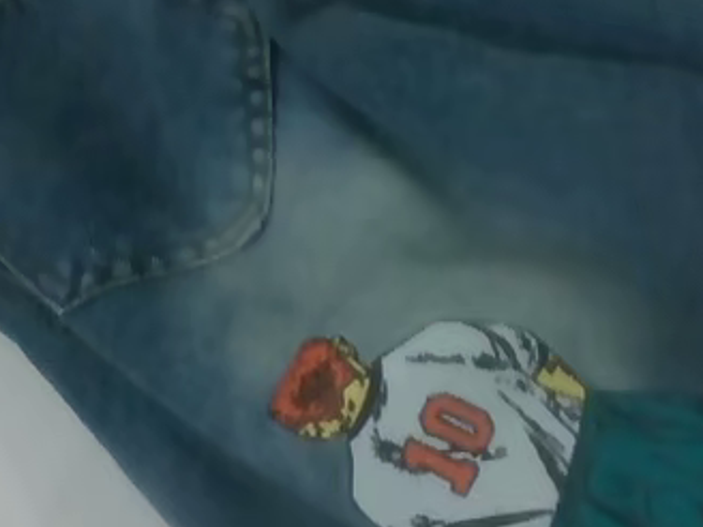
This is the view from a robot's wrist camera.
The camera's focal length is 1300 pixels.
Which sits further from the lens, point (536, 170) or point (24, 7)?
point (24, 7)
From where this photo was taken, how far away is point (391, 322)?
about 32.9cm
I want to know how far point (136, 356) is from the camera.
about 36.3cm
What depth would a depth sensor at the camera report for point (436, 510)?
about 30.6cm
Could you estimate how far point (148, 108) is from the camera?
about 38.4cm
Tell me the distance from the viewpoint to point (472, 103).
about 33.6cm
